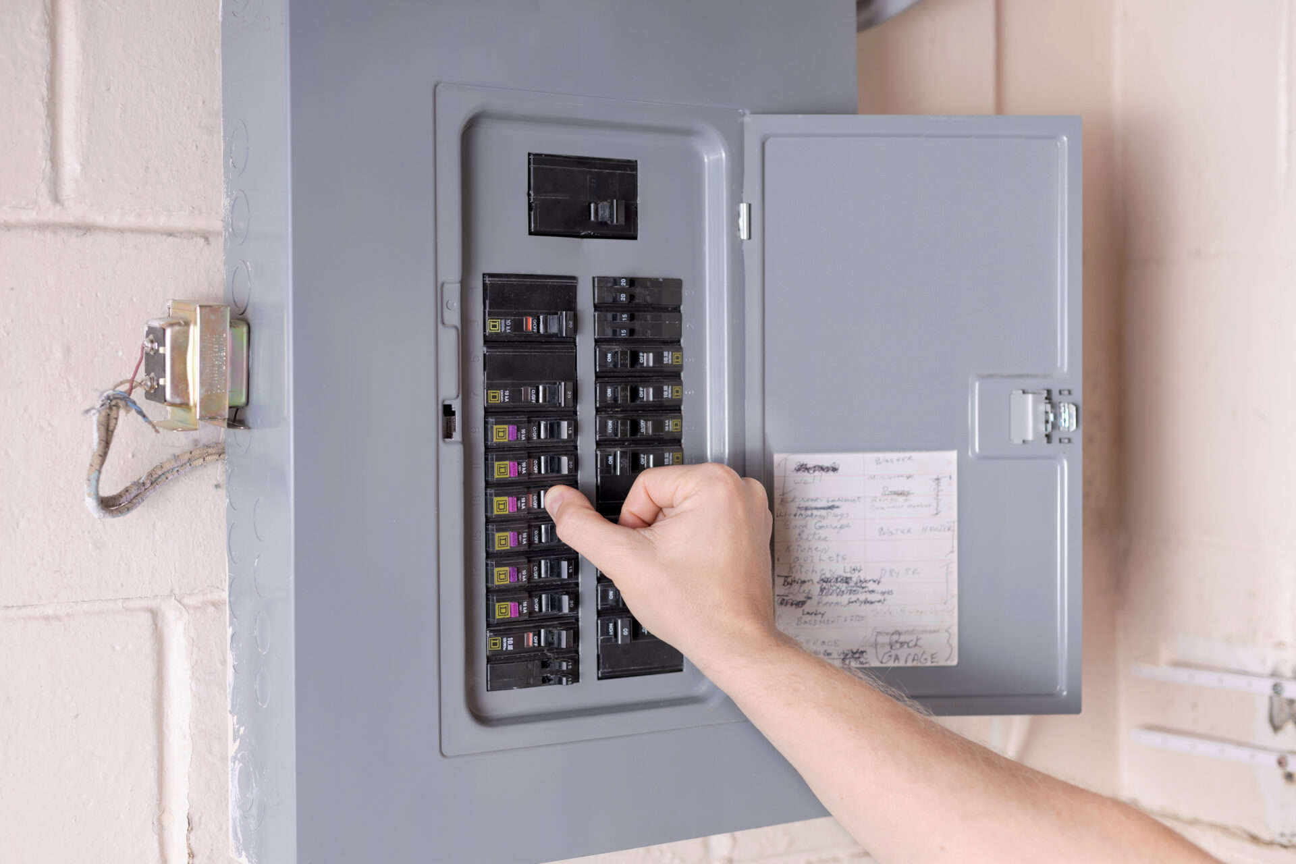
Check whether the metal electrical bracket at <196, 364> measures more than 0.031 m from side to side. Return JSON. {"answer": true}
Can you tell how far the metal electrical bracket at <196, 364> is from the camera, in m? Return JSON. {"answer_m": 0.718}
